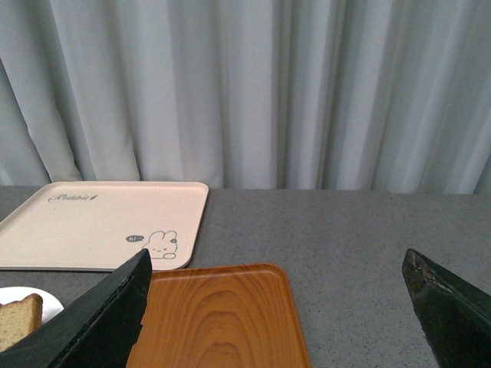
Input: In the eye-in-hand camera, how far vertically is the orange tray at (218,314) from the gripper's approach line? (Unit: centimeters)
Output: down: 28.3
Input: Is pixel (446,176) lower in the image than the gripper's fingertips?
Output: no
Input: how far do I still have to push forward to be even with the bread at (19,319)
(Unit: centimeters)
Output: 14.3
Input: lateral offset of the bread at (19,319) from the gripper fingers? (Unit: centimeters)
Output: left: 26.2
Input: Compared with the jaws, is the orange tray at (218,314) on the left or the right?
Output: left
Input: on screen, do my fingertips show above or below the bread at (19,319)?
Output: above
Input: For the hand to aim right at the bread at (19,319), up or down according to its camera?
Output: down
